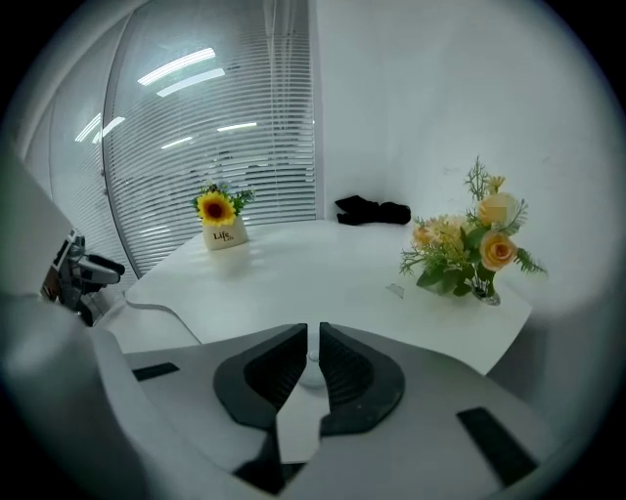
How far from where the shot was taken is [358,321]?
0.162 meters

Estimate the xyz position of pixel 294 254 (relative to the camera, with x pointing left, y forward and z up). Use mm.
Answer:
(41, 328, -10)

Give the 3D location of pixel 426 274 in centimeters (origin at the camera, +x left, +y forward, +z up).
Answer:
(-17.5, 19.3, -3.8)

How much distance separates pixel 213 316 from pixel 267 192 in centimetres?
50.6

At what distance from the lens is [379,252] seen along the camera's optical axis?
0.320m

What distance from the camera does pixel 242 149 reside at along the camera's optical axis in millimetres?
473

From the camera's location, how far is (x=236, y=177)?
511mm

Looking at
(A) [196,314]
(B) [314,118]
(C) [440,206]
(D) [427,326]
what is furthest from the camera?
(B) [314,118]

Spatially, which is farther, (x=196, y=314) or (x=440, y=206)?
(x=440, y=206)

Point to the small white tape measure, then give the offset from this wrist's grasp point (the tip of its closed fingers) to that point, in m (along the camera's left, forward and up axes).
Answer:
[311,378], offset (-0.006, 0.008, -0.069)

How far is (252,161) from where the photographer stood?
0.499m

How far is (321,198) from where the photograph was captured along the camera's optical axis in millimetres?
575

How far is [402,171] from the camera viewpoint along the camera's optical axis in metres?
0.468

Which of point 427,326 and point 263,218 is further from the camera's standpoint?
point 263,218

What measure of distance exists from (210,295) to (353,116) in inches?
28.04

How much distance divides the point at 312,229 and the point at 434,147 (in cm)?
46.6

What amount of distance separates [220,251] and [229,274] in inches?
5.48

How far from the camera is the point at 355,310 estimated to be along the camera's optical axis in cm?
17.8
